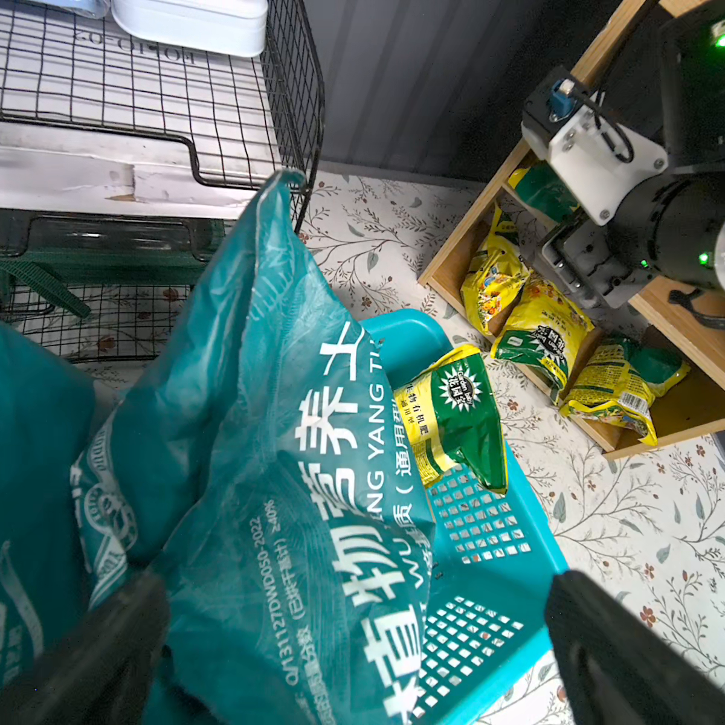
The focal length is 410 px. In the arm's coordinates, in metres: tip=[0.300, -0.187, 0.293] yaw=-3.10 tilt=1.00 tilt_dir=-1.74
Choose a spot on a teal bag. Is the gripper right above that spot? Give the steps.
Teal bag: pixel (241, 476)
Where the gripper would land: (303, 593)
Offset right in the image ≈ -0.024 m
Offset up in the image ≈ 0.039 m
Image right, in the arm's axes = (cos(yaw), sin(yaw)) = (cos(-3.10), sin(-3.10)) = (-0.999, -0.042)
Image up, in the arm's axes = (-sin(yaw), cos(yaw)) = (0.042, -0.999)
Move = offset right * image right + offset up * image up = -0.024 * (-0.999, -0.042) + 0.039 * (0.042, -0.999) = (0.026, -0.038) m
Target = tip + move = (0.300, -0.187) + (0.026, -0.038) = (0.326, -0.225) m
Length of the move = sqrt(0.026^2 + (-0.038)^2) = 0.046 m
Lined up (within 0.02 m)? 0.046 >= 0.02, so no
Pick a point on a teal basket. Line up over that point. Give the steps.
Teal basket: pixel (499, 560)
Where the gripper would land: (303, 593)
Offset right in the image ≈ 0.204 m
Offset up in the image ≈ 0.024 m
Image right, in the arm's axes = (cos(yaw), sin(yaw)) = (cos(-3.10), sin(-3.10)) = (-0.999, -0.042)
Image up, in the arm's axes = (-sin(yaw), cos(yaw)) = (0.042, -0.999)
Move = offset right * image right + offset up * image up = 0.204 * (-0.999, -0.042) + 0.024 * (0.042, -0.999) = (-0.203, -0.033) m
Target = tip + move = (0.300, -0.187) + (-0.203, -0.033) = (0.097, -0.220) m
Length of the move = sqrt((-0.203)^2 + (-0.033)^2) = 0.206 m
Lined up before moving (within 0.02 m)? 0.206 >= 0.02, so no
